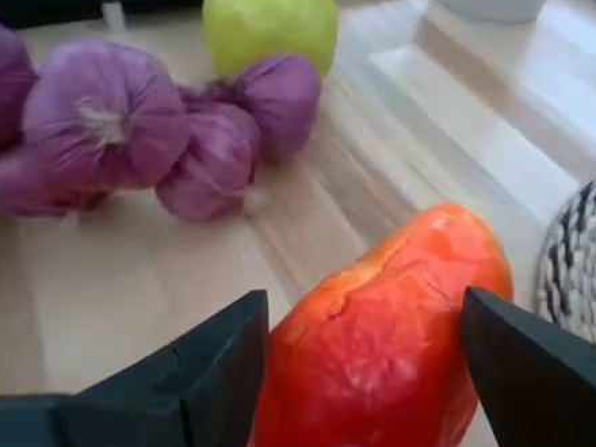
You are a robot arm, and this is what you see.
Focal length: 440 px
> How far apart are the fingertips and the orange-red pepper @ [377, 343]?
Around 1cm to the orange-red pepper @ [377, 343].
